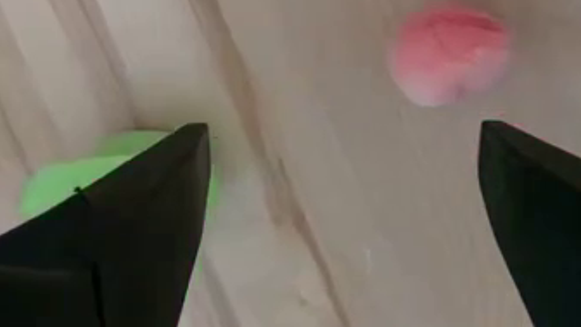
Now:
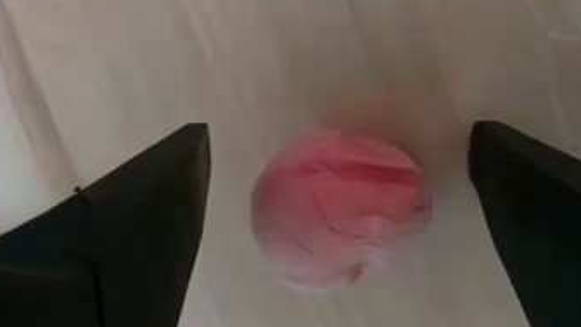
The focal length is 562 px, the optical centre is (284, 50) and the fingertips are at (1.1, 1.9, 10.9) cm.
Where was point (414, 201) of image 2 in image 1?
[503, 43]
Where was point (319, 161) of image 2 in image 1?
[439, 16]
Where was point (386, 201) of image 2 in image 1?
[486, 41]
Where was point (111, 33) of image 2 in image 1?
out of view
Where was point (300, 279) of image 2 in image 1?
[421, 96]
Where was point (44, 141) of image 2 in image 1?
[212, 27]
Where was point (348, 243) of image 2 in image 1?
[461, 64]
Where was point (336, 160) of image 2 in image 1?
[451, 14]
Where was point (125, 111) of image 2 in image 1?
[281, 8]
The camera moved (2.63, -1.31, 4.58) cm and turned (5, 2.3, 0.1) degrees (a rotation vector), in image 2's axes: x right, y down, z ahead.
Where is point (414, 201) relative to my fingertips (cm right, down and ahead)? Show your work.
Same point in image 1: (503, 43)
Lens distortion: small
Corrected for the turn = (503, 43) rotated by (-5, -2.3, -0.1) degrees = (478, 92)
Shift in y = 92 - 201 = -109 px
Pixels from centre = 92 - 50 = 42 px
Depth = (focal length * move down - pixels from centre * move ahead) / shift = (562 * (-1.31) - 42 * 4.58) / (-109) = (-736.22 - 192.36) / (-109) = -928.58 / (-109) = 8.5 cm
Right of the camera = (x - centre x) * depth / focal length = (414 - 284) * 8.5 / 562 = 2.0 cm
Down from the camera = (y - centre y) * depth / focal length = (201 - 50) * 8.5 / 562 = 2.3 cm
Offset = (right, down, depth) - fingertips = (2.0, 2.3, 8.5) - (1.1, 1.9, 10.9) = (0.9, 0.4, -2.4) cm
Is that point where the fingertips would close? yes
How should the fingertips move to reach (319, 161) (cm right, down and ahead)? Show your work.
Same point in image 1: (439, 16)
Lens distortion: small
Corrected for the turn = (439, 16) rotated by (-5, -2.3, -0.1) degrees = (415, 65)
Shift in x = 415 - 319 = 96 px
Pixels from centre = 415 - 284 = 131 px
Depth = (focal length * move right - pixels from centre * move ahead) / shift = (562 * 2.63 - 131 * 4.58) / 96 = (1478.06 - 599.98) / 96 = 878.08 / 96 = 9.1 cm
Right of the camera = (x - centre x) * depth / focal length = (319 - 284) * 9.1 / 562 = 0.6 cm
Down from the camera = (y - centre y) * depth / focal length = (161 - 50) * 9.1 / 562 = 1.8 cm
Offset = (right, down, depth) - fingertips = (0.6, 1.8, 9.1) - (1.1, 1.9, 10.9) = (-0.5, -0.1, -1.8) cm
Is that point where the fingertips would close? yes
